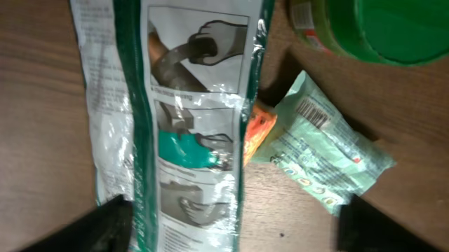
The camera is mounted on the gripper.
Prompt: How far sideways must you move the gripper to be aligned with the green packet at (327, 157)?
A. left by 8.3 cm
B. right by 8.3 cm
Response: B

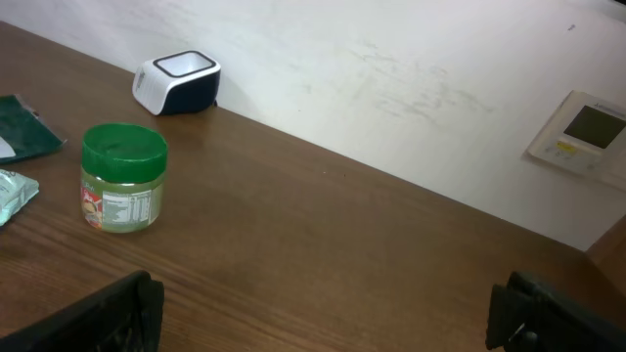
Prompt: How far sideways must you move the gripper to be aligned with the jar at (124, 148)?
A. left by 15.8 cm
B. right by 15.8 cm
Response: A

